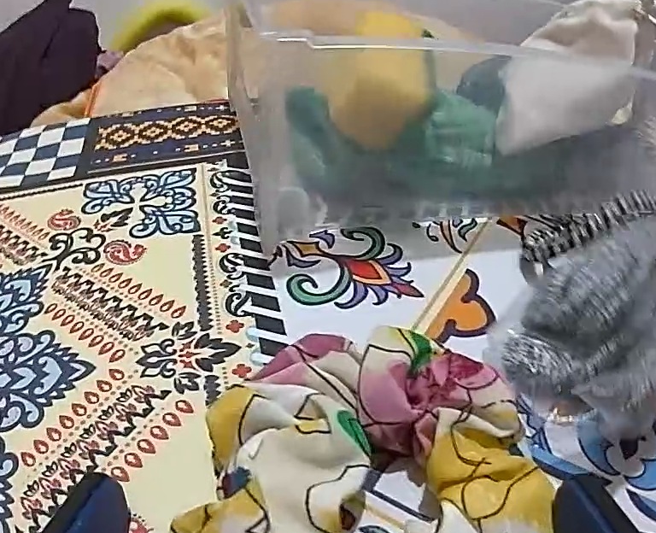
In camera coordinates, pixel <499, 406> has a depth of 0.114 m.
Pixel <365, 261> and pixel <303, 367> are 0.071 m apart.
The z-distance from the camera to pixel <629, 436> is 0.129 m.
The distance between the camera and pixel <216, 253> comes out to 0.187 m.
From the viewpoint of this photo, pixel <253, 389> is 0.116 m away.
Between pixel <365, 261> and pixel <120, 523>, the nearer to the camera turns out to be pixel <120, 523>.
